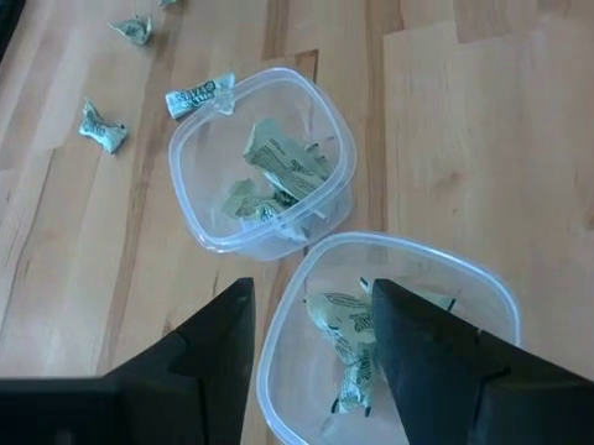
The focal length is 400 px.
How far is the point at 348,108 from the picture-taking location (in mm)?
252

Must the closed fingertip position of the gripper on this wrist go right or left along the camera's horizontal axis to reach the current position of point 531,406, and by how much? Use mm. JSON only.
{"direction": "right", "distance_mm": 24}

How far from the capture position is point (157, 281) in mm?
248

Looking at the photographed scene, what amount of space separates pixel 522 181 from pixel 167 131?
23.3 cm

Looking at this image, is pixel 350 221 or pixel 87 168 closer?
pixel 350 221

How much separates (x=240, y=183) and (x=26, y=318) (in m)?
0.185

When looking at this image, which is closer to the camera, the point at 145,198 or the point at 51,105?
the point at 145,198

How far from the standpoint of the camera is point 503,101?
222 mm

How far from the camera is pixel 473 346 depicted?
0.069m

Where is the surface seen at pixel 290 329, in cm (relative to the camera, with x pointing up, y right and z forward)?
(-5.6, -0.4, 21.0)

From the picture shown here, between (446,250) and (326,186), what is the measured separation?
0.073 metres

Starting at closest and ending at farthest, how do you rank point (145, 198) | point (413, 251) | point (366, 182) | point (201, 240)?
point (201, 240), point (413, 251), point (366, 182), point (145, 198)

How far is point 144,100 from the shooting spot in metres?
0.316

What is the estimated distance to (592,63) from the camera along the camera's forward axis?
0.215 m

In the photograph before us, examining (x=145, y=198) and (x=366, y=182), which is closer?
(x=366, y=182)

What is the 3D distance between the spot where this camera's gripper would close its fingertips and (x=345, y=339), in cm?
5.8

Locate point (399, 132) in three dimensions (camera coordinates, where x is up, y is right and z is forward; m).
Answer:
(0.052, 0.059, 0.235)

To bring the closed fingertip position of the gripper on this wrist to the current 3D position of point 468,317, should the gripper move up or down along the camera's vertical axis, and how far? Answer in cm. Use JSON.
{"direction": "down", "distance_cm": 2.4}

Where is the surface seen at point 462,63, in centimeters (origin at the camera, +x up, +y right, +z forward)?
(9.3, 9.7, 23.9)

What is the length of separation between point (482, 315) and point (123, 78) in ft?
1.060

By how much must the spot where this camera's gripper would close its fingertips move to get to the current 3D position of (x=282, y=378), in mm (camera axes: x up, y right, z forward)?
(-59, -12, 92)

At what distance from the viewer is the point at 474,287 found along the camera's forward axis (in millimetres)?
191

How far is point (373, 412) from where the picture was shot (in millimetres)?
180

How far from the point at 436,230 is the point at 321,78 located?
12.9cm

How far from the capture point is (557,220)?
19.1 centimetres

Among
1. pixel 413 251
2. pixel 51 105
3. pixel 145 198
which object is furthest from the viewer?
pixel 51 105

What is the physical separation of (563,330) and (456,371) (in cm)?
14.1
